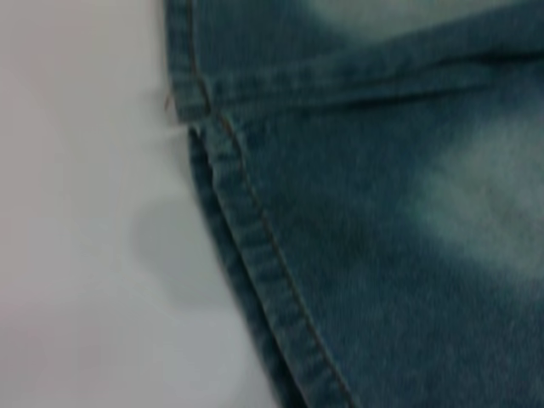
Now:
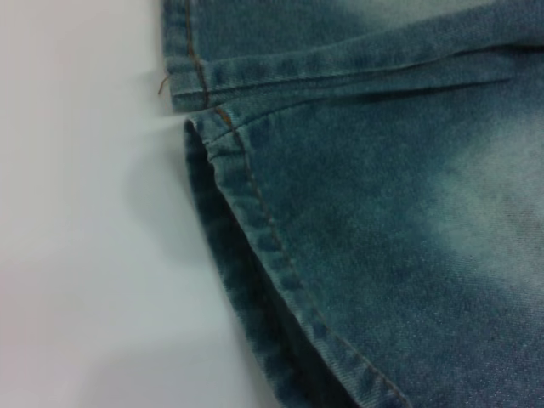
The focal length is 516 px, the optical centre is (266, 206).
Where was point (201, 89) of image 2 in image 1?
[204, 101]
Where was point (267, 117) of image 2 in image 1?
[263, 123]
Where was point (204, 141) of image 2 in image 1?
[206, 147]
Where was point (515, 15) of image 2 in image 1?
[487, 26]
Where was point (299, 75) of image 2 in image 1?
[292, 85]
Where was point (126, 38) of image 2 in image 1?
[137, 61]
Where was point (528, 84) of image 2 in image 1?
[505, 89]
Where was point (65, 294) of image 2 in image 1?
[83, 284]
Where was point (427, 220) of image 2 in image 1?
[416, 211]
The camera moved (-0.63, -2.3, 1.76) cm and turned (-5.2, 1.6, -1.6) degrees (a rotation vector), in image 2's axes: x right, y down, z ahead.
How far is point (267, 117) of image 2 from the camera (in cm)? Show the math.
Same point in image 1: (263, 123)
Lens distortion: small
Without the rotation = (263, 123) rotated by (5.2, -1.6, 1.6) degrees = (251, 74)
Shift in y = 74 - 117 = -43 px
Pixels from centre = 74 - 206 = -132 px
Depth = (focal length * move down - pixels from centre * move ahead) / shift = (516 * (-2.3) - (-132) * 1.76) / (-43) = (-1186.8 - (-232.32)) / (-43) = -954.48 / (-43) = 22.2 cm
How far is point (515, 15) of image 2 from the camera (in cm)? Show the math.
Same point in image 1: (487, 26)
Lens distortion: small
Without the rotation = (487, 26) rotated by (5.2, -1.6, 1.6) degrees = (483, -20)
Shift in y = -20 - 15 = -35 px
Pixels from centre = -20 - 206 = -226 px
Depth = (focal length * move down - pixels from centre * move ahead) / shift = (516 * (-2.3) - (-226) * 1.76) / (-35) = (-1186.8 - (-397.76)) / (-35) = -789.04 / (-35) = 22.5 cm
